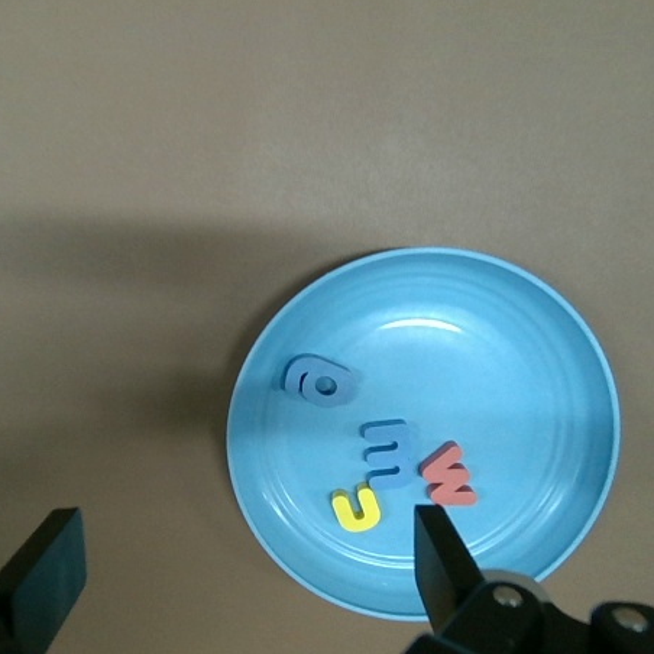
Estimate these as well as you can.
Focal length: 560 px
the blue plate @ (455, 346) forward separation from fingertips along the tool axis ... 12.9cm
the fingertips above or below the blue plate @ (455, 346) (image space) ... Below
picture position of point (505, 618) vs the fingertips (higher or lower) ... Lower
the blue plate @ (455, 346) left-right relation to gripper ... Right
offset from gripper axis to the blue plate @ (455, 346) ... Right: 9.9cm, up: 2.5cm
